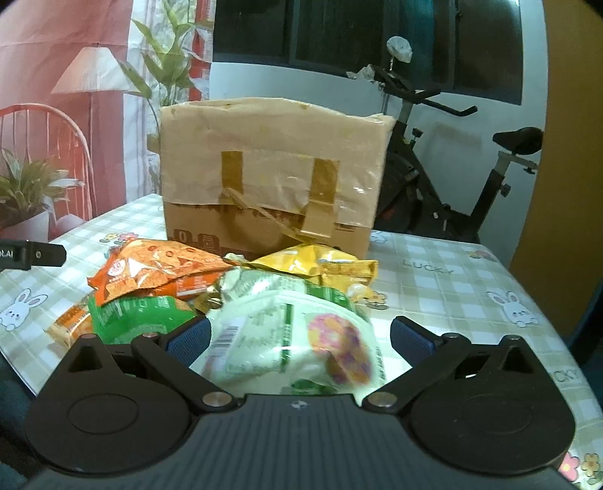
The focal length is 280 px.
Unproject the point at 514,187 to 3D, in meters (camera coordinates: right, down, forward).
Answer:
(0.969, -0.276, 0.970)

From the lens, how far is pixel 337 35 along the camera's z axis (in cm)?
140.0

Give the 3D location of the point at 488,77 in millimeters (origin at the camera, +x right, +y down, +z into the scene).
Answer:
(1009, -913, 1027)

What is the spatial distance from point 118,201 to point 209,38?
0.65m

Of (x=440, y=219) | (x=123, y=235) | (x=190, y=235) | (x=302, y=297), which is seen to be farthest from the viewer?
(x=440, y=219)

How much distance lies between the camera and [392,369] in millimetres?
240

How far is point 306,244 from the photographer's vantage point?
11.58 inches

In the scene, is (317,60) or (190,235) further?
(317,60)

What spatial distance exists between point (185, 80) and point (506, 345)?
98.2 cm

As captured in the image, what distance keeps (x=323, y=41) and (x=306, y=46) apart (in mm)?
141

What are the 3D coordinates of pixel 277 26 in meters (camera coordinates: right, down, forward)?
(-0.123, -1.278, 1.235)

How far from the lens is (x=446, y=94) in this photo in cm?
122.3

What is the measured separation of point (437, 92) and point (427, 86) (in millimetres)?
741

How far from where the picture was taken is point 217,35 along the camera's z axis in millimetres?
1106

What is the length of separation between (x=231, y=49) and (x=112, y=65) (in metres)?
0.93

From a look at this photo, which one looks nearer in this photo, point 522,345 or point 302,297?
point 522,345

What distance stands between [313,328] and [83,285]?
35.0 centimetres

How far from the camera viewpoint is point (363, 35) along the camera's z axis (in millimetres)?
1451

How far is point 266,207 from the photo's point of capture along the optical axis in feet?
1.07

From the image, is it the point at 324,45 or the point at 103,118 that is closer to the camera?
the point at 103,118

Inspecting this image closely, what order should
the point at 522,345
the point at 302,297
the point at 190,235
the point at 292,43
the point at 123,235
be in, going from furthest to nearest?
the point at 292,43 > the point at 123,235 > the point at 190,235 > the point at 302,297 > the point at 522,345

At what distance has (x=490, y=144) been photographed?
3.491 ft

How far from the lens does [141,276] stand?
20.1 centimetres
